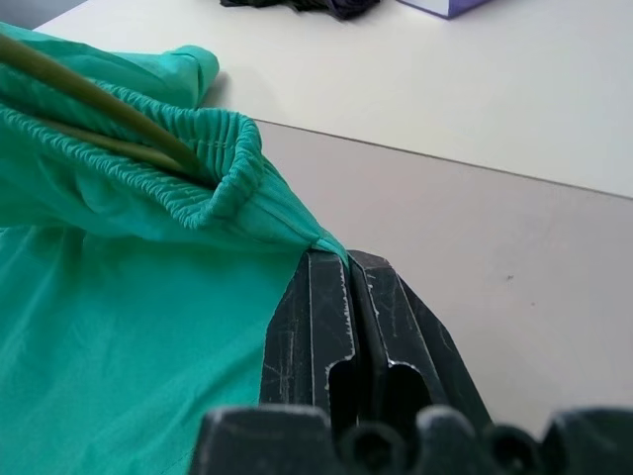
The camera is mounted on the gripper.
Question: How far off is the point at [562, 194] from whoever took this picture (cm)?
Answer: 21.5 centimetres

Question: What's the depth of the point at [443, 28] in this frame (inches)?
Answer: 14.7 inches

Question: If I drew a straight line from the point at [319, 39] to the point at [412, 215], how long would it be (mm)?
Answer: 265 millimetres

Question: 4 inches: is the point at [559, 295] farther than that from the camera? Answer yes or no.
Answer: yes

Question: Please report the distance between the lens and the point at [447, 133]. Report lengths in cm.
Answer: 26.6 centimetres

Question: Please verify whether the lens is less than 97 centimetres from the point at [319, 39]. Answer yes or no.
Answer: yes

